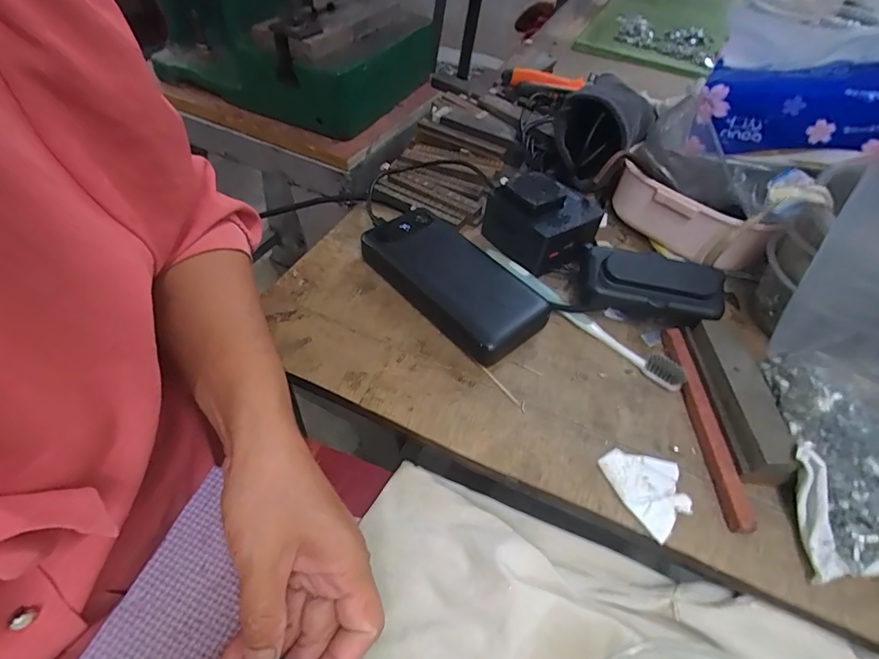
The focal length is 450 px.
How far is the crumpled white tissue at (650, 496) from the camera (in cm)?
27.7
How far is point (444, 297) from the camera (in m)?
0.344
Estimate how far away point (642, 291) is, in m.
0.334
